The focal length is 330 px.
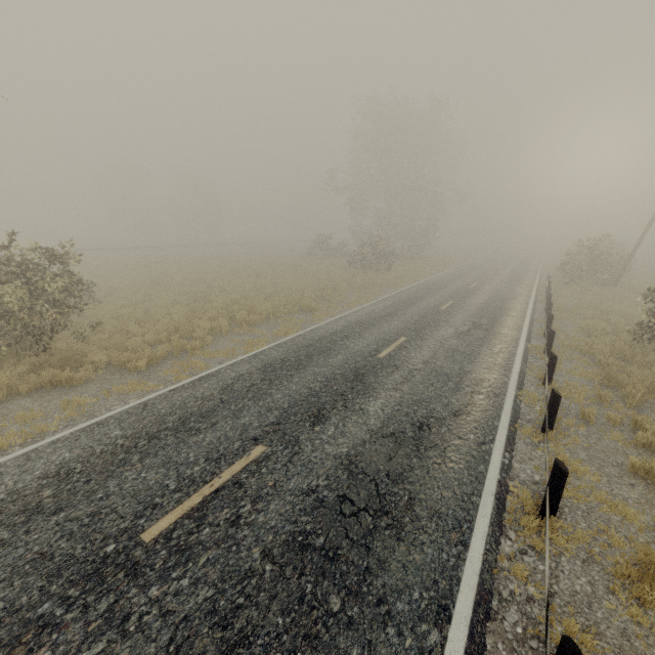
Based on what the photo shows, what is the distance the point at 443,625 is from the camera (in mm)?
3490

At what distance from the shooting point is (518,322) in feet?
47.6

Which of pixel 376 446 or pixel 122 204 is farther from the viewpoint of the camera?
pixel 122 204

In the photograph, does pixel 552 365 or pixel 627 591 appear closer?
pixel 627 591

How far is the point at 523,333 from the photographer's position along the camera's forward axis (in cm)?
1319

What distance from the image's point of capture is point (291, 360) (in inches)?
388

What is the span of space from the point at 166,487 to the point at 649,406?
1109 cm

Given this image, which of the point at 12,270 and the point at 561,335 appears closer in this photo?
the point at 12,270

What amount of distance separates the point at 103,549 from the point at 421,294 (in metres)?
18.3

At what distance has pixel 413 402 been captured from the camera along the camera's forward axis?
7668 millimetres

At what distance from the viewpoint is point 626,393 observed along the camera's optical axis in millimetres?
8258

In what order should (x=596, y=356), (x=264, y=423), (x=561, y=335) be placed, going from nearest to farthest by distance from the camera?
(x=264, y=423)
(x=596, y=356)
(x=561, y=335)

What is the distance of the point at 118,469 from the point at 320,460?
3.36 metres

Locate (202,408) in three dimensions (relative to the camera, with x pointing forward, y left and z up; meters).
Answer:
(7.24, 2.77, -1.80)

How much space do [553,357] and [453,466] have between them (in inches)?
201

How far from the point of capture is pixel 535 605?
3.85 metres

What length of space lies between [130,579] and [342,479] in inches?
117

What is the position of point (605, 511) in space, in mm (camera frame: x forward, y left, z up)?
(5133, -4355, -2879)

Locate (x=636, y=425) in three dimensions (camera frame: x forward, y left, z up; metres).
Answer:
(7.29, -6.87, -2.18)

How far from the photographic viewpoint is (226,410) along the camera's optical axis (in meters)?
7.14

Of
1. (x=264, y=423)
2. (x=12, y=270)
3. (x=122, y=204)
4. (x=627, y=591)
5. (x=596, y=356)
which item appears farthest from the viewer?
(x=122, y=204)

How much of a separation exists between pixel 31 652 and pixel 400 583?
147 inches
